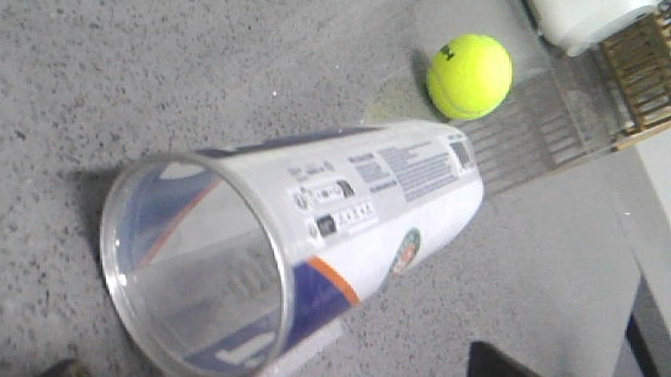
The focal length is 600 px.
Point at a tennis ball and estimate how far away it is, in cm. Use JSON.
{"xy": [469, 74], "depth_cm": 46.4}
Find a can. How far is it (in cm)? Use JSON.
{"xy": [199, 296], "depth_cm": 23.2}
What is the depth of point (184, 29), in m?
0.286
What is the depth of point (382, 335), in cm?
32.7
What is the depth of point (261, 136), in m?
0.303
